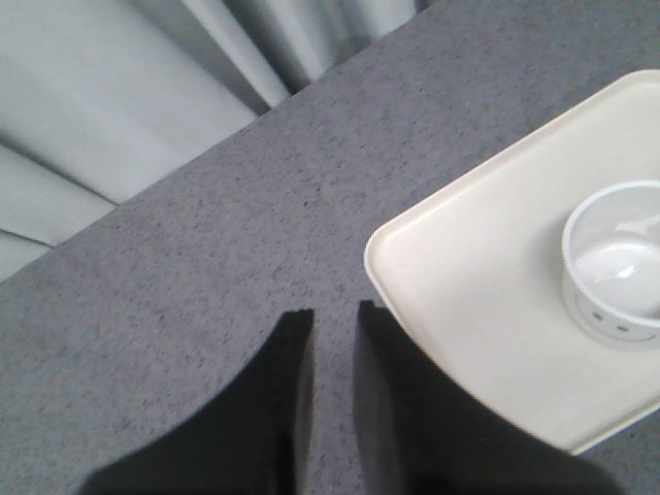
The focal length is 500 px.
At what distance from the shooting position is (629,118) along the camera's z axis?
420mm

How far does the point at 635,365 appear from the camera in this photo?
348 millimetres

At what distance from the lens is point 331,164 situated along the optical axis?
506 mm

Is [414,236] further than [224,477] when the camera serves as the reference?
Yes

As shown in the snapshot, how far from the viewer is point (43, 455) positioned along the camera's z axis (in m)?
0.476

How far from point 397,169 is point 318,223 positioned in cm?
9.1

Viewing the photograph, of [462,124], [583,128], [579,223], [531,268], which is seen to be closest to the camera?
[579,223]

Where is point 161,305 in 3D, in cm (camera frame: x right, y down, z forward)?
(-16.8, 8.0, 50.2)

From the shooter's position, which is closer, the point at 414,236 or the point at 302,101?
the point at 414,236

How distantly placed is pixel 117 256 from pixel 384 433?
20.53 inches

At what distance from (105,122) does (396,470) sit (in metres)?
0.498

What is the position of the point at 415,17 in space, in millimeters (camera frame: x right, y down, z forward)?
(91, -225, 552)

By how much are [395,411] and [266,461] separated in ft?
0.082

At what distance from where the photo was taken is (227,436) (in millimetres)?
66

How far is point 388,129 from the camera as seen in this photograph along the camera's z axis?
1.643 ft

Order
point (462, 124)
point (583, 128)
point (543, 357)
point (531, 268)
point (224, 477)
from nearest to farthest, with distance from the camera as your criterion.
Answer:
1. point (224, 477)
2. point (543, 357)
3. point (531, 268)
4. point (583, 128)
5. point (462, 124)

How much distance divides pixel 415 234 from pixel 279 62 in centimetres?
25.6

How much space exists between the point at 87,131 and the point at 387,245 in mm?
313

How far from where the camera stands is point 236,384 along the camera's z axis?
8.3 centimetres

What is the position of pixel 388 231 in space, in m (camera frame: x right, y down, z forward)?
(0.051, 0.006, 0.446)

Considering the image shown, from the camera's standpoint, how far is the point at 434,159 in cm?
46.9

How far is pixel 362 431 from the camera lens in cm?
10.5

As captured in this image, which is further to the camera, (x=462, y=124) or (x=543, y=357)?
(x=462, y=124)
